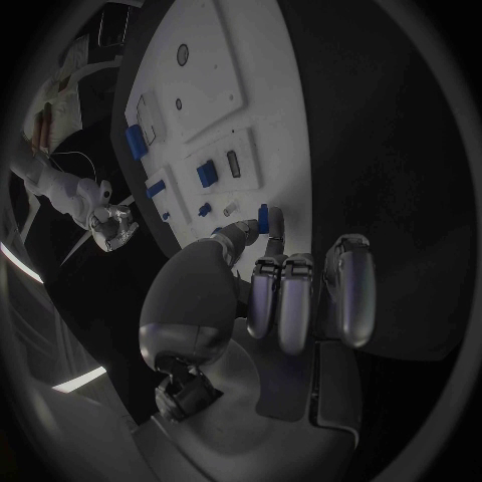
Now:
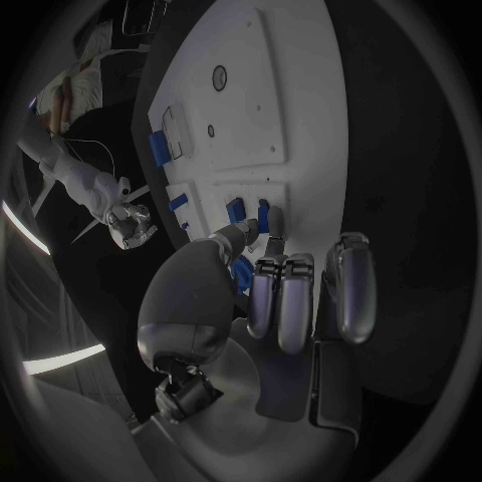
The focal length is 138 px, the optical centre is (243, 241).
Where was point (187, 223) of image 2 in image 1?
[168, 213]
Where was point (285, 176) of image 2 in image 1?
[247, 121]
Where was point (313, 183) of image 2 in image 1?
[274, 118]
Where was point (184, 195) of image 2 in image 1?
[161, 181]
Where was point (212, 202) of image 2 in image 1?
[187, 179]
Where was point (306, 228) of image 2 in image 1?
[276, 169]
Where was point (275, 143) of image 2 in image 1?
[233, 91]
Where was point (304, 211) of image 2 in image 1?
[271, 151]
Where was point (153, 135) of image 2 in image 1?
[129, 129]
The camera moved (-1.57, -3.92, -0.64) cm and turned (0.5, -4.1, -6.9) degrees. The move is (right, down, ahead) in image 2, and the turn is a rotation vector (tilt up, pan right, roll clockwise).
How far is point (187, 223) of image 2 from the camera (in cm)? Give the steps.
Match in image 1: (168, 213)
Lens distortion: too large to triangulate
Depth ~ 32.2 cm
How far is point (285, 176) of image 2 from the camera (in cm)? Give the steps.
Match in image 1: (247, 121)
Lens distortion: too large to triangulate
Depth ~ 11.6 cm
